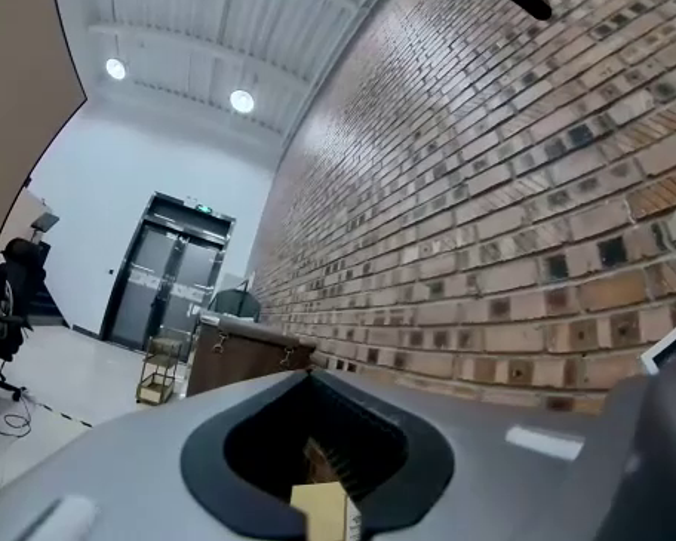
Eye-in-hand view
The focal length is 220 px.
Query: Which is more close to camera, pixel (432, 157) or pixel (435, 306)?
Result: pixel (435, 306)
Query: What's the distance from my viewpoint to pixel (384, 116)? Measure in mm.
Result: 1054 mm
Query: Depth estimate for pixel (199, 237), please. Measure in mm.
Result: 4159 mm
